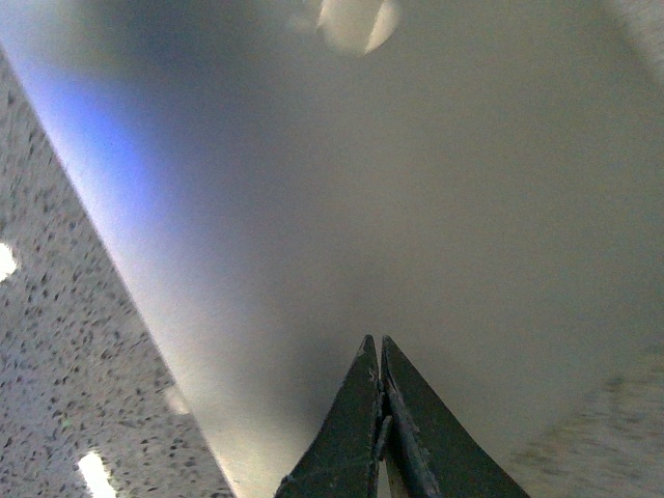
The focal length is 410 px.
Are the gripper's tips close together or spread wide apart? Close together
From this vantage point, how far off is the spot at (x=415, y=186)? roughly 146 mm
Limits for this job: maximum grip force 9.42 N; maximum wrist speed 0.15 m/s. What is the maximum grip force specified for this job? 9.42 N
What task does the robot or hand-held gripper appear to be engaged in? Approaching or handling a flat object
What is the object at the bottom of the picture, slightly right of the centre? It is the dark, pointed tip of the gripper.
